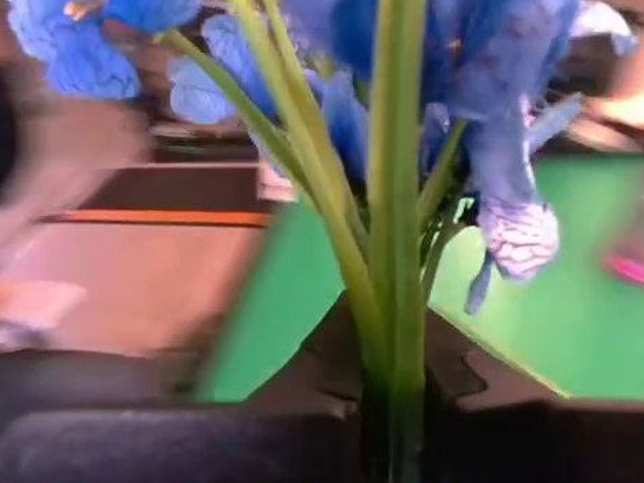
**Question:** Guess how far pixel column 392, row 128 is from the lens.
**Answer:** 6.8cm or so.

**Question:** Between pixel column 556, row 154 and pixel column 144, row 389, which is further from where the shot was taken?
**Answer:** Pixel column 556, row 154 is further.

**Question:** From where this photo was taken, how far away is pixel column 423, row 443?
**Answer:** Somewhere near 7.2cm.

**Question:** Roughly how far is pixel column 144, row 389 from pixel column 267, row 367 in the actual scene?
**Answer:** That's roughly 10.6cm.

